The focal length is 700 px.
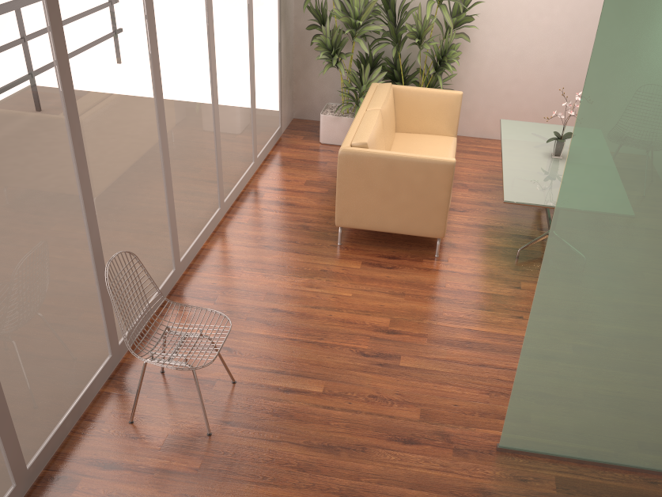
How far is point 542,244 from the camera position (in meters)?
5.76

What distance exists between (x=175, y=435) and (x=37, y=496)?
2.37ft

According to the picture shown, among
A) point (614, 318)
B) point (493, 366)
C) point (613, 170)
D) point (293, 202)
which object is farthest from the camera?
point (293, 202)

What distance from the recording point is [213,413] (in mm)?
3856

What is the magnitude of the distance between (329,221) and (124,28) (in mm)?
2523

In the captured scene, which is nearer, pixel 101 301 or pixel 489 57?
pixel 101 301

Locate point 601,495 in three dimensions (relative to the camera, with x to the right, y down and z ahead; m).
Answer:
(1.38, 1.25, 3.40)

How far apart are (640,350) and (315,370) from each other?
6.12 feet

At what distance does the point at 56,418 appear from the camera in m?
3.54

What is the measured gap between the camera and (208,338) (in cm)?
373

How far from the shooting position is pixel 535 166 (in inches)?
226

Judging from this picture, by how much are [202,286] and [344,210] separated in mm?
1251

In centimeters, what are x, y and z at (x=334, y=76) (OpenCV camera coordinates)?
(4, -187, 793)

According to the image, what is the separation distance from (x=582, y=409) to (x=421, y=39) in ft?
14.4

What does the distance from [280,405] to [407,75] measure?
4606 mm

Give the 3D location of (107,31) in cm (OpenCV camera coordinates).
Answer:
(-113, -110, 374)

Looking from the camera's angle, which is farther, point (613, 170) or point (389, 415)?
point (389, 415)

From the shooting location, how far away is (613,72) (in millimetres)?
2686

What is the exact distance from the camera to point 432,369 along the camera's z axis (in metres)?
4.26

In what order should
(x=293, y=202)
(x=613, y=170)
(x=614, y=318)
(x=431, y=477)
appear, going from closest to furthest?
1. (x=613, y=170)
2. (x=614, y=318)
3. (x=431, y=477)
4. (x=293, y=202)

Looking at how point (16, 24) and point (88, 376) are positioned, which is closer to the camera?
point (16, 24)

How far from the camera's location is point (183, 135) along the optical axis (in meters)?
4.91

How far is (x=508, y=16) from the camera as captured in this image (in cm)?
731
